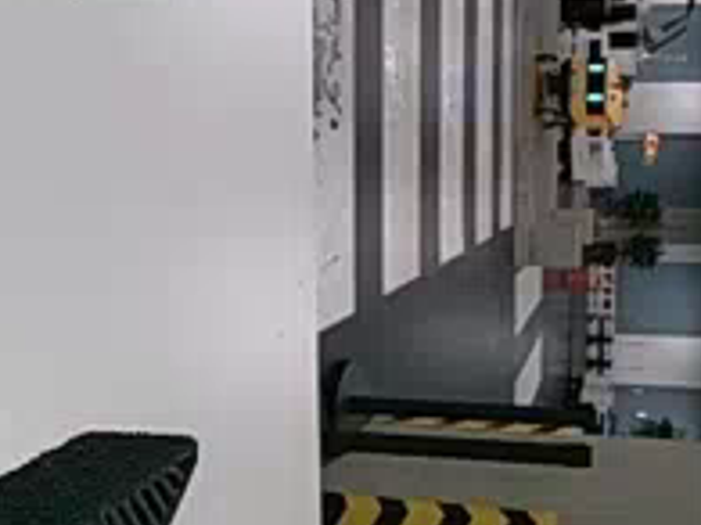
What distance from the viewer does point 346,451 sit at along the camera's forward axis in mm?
2403

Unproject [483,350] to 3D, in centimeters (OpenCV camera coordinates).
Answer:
(92.0, 60.0, 532.6)

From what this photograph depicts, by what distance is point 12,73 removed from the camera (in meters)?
0.338

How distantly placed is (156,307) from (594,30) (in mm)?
8958

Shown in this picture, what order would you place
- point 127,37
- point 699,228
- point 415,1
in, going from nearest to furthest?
point 127,37, point 415,1, point 699,228

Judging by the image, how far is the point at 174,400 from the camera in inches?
18.04

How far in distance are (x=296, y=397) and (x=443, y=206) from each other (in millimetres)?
3524

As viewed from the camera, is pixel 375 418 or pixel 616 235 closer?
pixel 375 418

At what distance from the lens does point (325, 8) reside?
2.529m

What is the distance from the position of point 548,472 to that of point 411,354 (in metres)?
1.221

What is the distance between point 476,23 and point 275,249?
14.536 feet

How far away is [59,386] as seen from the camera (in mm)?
374

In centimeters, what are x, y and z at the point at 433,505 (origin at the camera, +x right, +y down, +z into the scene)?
(25.0, 70.6, 232.2)

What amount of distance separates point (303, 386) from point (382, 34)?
2631mm

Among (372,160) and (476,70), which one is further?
(476,70)

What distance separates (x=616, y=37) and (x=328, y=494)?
26.145 ft

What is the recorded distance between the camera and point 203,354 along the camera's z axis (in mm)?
482

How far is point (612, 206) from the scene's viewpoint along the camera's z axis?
11.011 m

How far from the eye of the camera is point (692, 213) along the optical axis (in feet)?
34.946

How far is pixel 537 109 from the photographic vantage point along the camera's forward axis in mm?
6906

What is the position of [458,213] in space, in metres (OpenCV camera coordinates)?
(0.625, -0.279, 4.435)

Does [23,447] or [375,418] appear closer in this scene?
[23,447]

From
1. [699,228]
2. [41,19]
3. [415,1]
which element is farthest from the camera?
[699,228]
